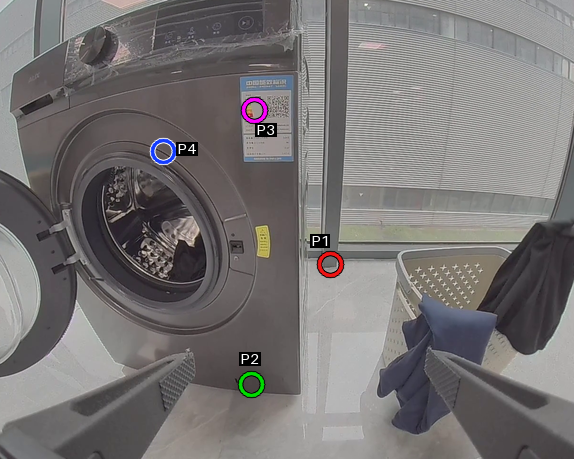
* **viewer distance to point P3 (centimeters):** 29.3
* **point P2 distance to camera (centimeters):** 56.5
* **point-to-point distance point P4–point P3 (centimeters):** 15.4
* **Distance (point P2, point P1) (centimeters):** 68.2
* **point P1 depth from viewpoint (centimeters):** 113.4
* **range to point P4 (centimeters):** 33.9
